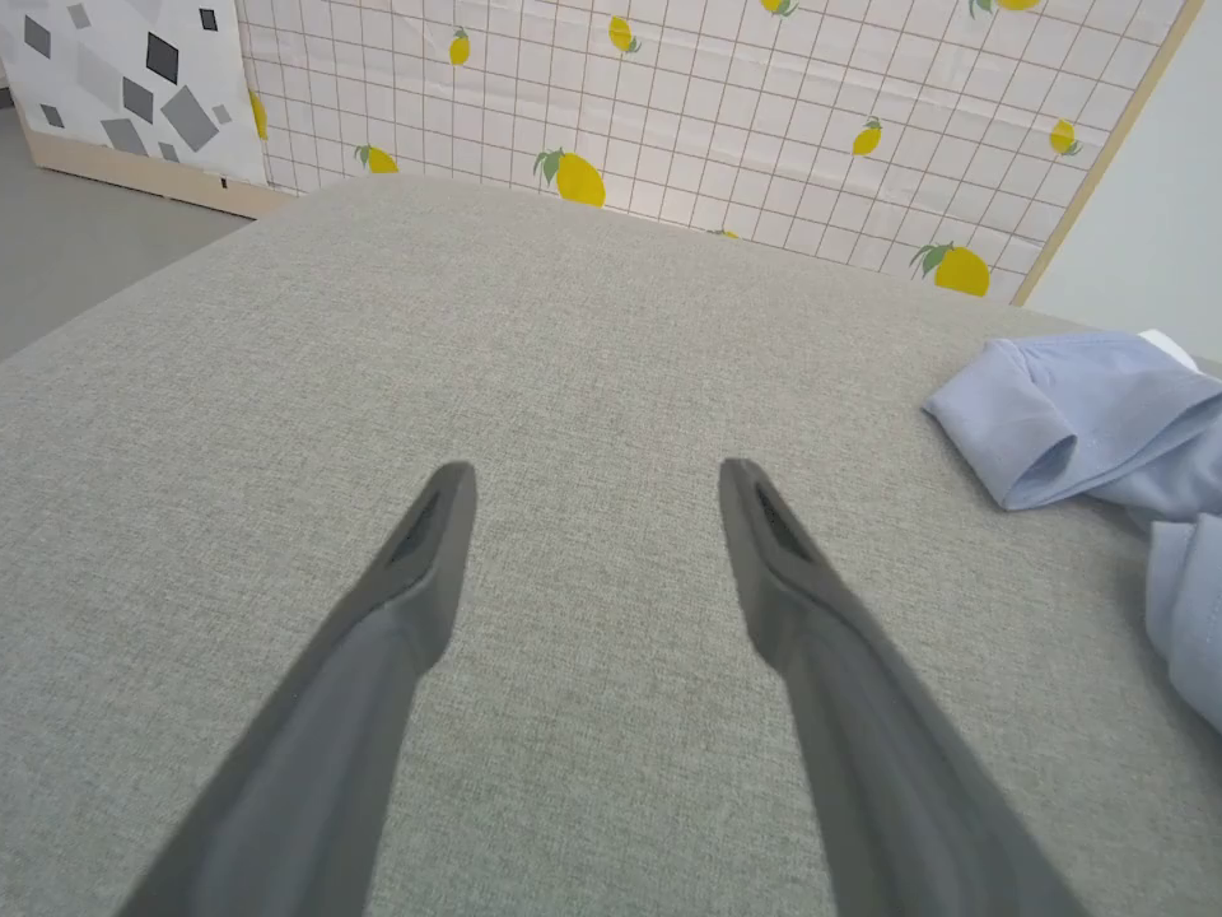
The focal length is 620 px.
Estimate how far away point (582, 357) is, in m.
0.293
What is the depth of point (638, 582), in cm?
20.6
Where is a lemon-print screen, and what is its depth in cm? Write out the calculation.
Pixel: (716, 102)
Edges: (264, 150), (1101, 150)
Apparent size = 1101 − 264 = 837 px
Actual size ≈ 125.4 cm
Depth = focal length × actual size ÷ apparent size = 620 × 125.4 ÷ 837 = 92.9 cm
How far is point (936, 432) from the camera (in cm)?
28.3
